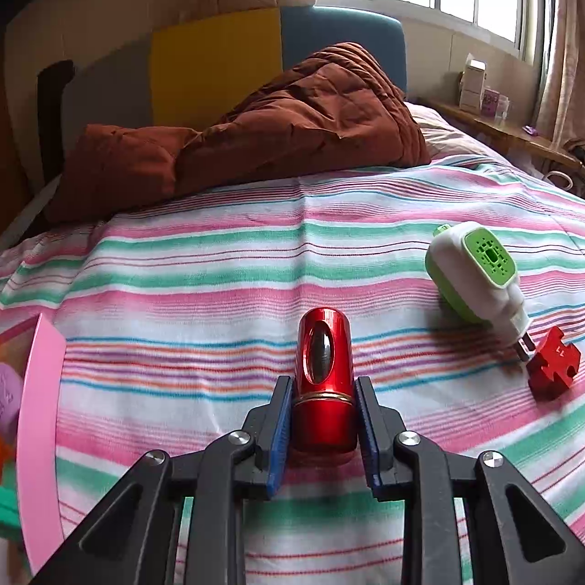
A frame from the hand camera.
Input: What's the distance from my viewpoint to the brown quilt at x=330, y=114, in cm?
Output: Around 28.3 cm.
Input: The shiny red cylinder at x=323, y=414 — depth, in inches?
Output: Around 3.9 in.
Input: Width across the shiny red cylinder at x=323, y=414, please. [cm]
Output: Around 2.4 cm.
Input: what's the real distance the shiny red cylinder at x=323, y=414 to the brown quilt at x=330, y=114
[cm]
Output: Around 33.2 cm.
